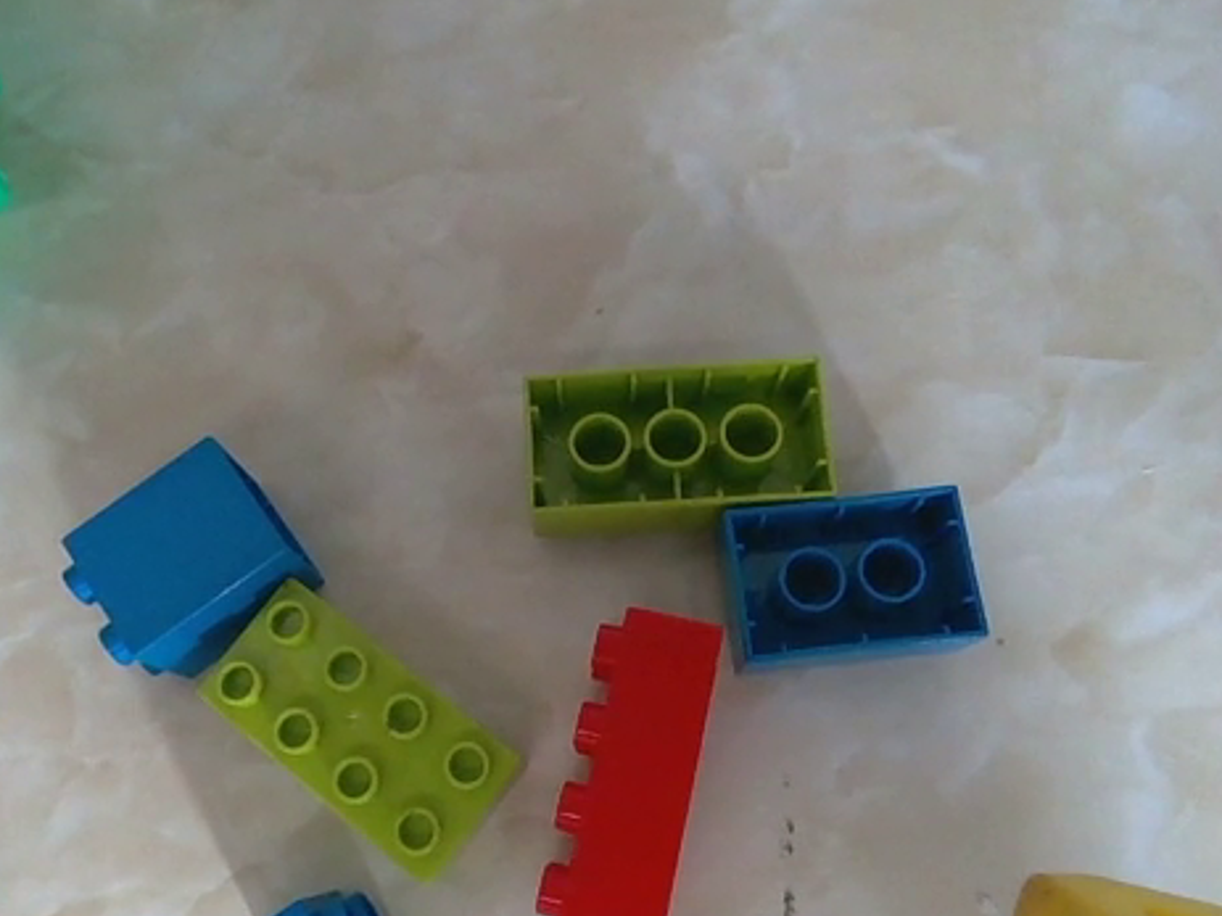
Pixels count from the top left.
Excluding the object nearer the left edge of the view, which one remains, the blue lego near (186, 555) or the blue brick near (853, 579)?

the blue brick

If you convert top-origin pixel y to y-up coordinates using y' = height - y, which has the larger y', the lime brick near (391, 753) or the blue brick near (853, 579)?

the blue brick

From the camera's view, the space between the lime brick near (391, 753) and the blue lego near (186, 555) lies on which side of the blue lego near (186, 555), left or right?

right

Drawing a vertical line through the blue brick near (853, 579), how many of the lime brick near (391, 753) and the blue brick near (853, 579) lie strictly to its left in the picture: one or none?

one

Viewing this photo on a small screen that starts at the top and scrolls down, which of the blue brick near (853, 579) or the lime brick near (391, 753) comes into view last?

the lime brick

